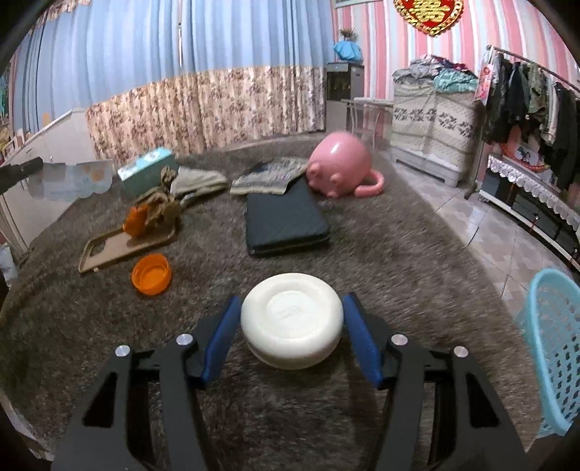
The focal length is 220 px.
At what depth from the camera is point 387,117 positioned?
2016 millimetres

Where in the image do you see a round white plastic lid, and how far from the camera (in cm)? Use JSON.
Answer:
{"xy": [291, 318], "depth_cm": 11.1}

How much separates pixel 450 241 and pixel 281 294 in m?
0.20

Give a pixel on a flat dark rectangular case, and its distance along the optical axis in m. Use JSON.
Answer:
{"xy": [285, 221], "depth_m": 0.217}

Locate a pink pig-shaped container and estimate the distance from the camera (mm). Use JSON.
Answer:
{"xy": [341, 165], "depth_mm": 252}

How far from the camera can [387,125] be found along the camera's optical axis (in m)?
2.08

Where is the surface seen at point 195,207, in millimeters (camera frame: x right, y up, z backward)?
(-129, 41, -281)

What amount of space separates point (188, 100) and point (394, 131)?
6.628 feet

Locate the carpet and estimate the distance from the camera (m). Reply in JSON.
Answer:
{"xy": [398, 261], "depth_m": 0.185}

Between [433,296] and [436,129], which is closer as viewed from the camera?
[433,296]

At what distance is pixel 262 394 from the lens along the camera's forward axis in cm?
10.6

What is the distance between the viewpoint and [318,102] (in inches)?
98.41

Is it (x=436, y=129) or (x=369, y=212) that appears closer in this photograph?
(x=369, y=212)

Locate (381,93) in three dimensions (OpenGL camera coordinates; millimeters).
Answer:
(1056, 1685, -2054)

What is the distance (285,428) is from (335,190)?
25.0 centimetres

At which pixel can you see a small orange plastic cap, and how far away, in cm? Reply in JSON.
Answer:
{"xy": [152, 274], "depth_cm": 17.9}

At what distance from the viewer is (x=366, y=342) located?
0.257ft

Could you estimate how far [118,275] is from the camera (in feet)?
0.59

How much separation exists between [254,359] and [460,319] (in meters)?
0.15

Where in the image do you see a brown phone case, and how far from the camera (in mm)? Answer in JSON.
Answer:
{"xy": [123, 248], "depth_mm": 217}

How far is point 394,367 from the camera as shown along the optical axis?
62mm

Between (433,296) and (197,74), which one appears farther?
(197,74)

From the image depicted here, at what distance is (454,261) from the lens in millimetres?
179
